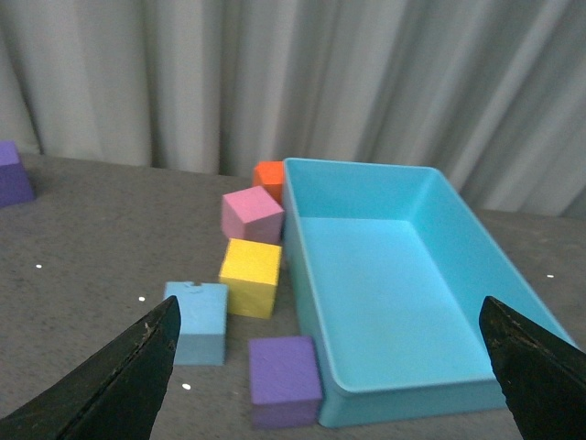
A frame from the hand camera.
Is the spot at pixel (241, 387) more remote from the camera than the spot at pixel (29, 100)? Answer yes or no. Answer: No
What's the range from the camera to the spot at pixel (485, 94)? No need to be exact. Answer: 59 cm
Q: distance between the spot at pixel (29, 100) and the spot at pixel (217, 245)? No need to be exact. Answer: 37 cm
